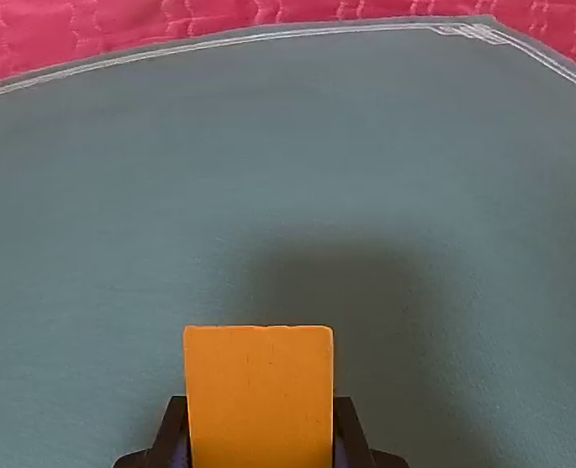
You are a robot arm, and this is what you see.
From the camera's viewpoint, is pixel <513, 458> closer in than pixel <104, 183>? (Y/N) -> Y.
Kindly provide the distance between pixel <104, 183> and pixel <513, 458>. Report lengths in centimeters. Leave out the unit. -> 24.8
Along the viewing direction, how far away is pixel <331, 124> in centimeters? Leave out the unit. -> 33.1
